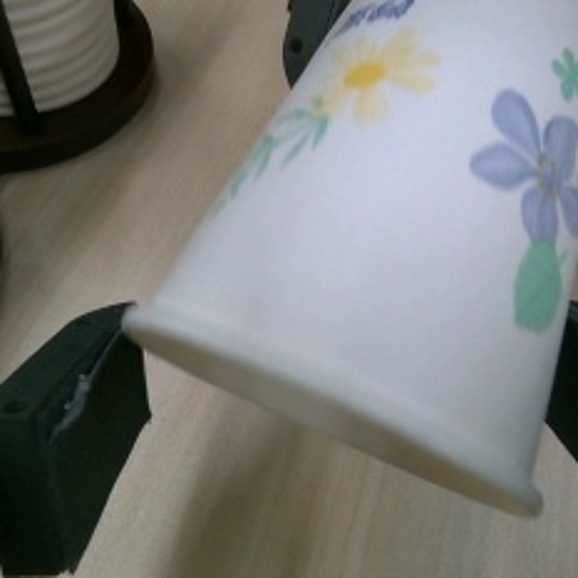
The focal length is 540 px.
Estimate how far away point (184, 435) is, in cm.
14.6
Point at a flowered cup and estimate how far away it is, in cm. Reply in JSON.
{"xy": [360, 301], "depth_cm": 6.3}
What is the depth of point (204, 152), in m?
0.198
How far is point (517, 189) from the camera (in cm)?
6.4
